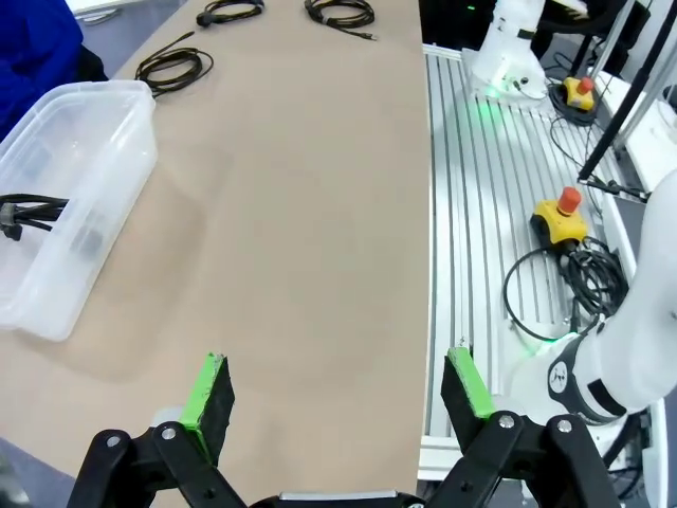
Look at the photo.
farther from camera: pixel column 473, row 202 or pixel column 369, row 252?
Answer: pixel column 473, row 202
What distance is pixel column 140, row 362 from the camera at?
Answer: 35.0 centimeters
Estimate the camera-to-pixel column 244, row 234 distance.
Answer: 43.4 centimeters
